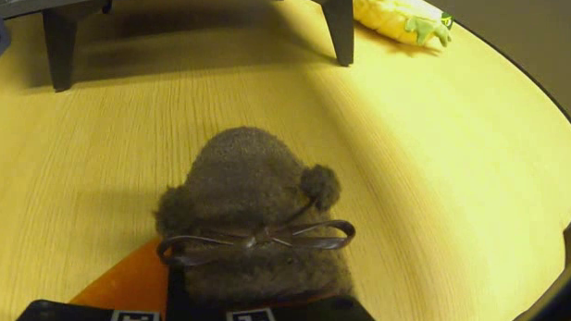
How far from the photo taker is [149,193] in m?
0.19

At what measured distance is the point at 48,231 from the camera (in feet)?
0.52

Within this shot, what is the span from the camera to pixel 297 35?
14.40 inches

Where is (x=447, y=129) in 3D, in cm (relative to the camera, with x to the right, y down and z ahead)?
(16.7, -2.5, 27.6)

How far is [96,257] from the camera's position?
0.511ft

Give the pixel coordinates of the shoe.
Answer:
(252, 206)

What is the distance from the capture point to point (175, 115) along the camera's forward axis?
247 mm

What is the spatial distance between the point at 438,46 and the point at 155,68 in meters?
0.40

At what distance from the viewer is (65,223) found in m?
0.17

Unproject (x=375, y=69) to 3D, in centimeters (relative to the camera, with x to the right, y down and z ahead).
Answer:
(11.0, -11.3, 33.0)

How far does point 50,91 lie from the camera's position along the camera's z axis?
244mm

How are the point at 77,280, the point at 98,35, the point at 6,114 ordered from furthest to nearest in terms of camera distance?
1. the point at 98,35
2. the point at 6,114
3. the point at 77,280

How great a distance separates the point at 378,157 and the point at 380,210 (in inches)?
2.12

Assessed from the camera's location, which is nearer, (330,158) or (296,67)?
(330,158)

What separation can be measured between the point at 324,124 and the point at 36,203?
0.801 feet

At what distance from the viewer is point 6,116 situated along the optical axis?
0.21 m

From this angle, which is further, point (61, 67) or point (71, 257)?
point (61, 67)

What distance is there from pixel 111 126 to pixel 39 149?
0.07 metres
